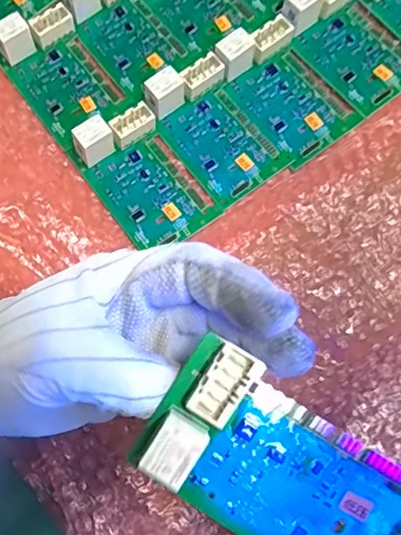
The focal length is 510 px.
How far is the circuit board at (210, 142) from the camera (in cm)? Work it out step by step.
Edges: (184, 105), (252, 189)
True size ≈ 7.1 cm
Apparent size = √((252 − 184)² + (189 − 105)²) = 108 px
Depth = focal length × true size ÷ apparent size = 510 × 7.1 ÷ 108 = 33.5 cm
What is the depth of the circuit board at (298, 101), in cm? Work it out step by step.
Edges: (254, 65), (328, 146)
True size ≈ 7.3 cm
Apparent size = √((328 − 254)² + (146 − 65)²) = 110 px
Depth = focal length × true size ÷ apparent size = 510 × 7.3 ÷ 110 = 33.8 cm
